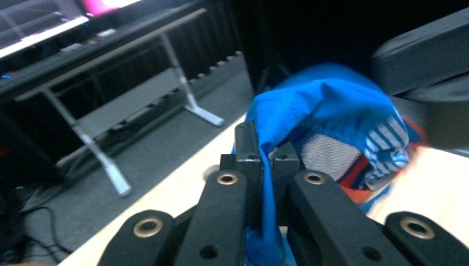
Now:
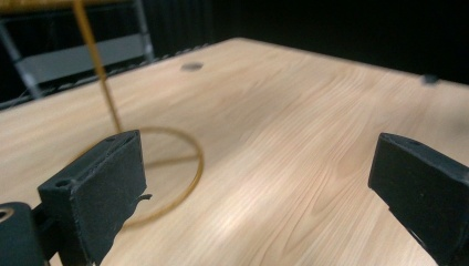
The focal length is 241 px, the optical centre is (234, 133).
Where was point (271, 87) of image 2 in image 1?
hidden
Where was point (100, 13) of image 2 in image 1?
[135, 59]
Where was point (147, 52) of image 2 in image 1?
[182, 82]
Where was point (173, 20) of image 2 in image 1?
[202, 38]
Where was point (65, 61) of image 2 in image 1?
[112, 113]
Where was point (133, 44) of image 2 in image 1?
[168, 77]
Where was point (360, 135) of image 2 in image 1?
out of view
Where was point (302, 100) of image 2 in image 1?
hidden
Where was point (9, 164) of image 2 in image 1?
out of view
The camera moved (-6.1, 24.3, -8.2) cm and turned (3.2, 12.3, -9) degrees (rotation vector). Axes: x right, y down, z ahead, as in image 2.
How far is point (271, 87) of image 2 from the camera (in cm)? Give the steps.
Match in image 1: hidden, so can't triangulate
Estimated depth: about 44.9 cm
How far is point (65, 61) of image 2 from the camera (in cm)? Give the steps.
Match in image 1: (112, 113)
Lens distortion: small
Without the rotation = (112, 113) rotated by (-3.2, -12.3, 9) degrees = (44, 99)
Disparity in y = 99 - 61 = 38 px
Pixels from centre = 99 - 133 = -34 px
Depth = (focal length * move down - pixels from centre * move ahead) / disparity = (241 * 24.3 - (-34) * (-8.2)) / 38 = (5856.3 - 278.8) / 38 = 5577.5 / 38 = 146.8 cm
